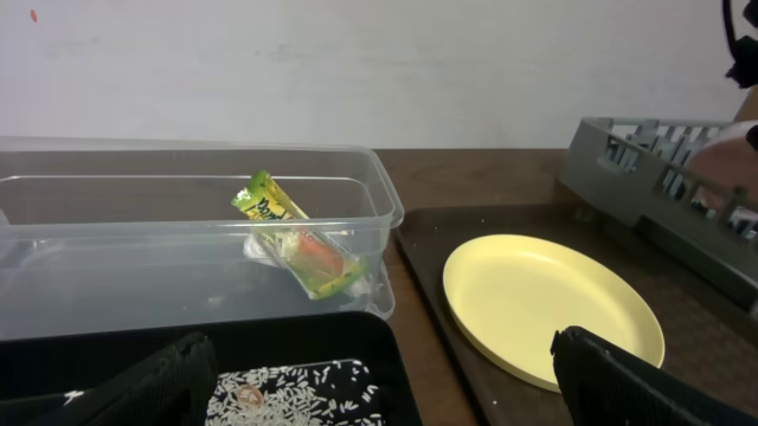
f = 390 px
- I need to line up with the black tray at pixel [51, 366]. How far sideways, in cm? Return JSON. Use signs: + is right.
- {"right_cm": -19.7}
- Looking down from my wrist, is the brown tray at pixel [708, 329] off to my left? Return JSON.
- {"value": false}
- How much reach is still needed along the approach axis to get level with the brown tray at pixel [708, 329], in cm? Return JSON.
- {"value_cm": 19.9}
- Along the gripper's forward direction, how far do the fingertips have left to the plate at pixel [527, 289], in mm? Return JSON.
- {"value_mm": 228}
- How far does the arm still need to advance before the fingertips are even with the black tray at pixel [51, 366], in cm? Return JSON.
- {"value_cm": 9.3}
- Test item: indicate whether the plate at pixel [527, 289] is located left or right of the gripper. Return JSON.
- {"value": "right"}
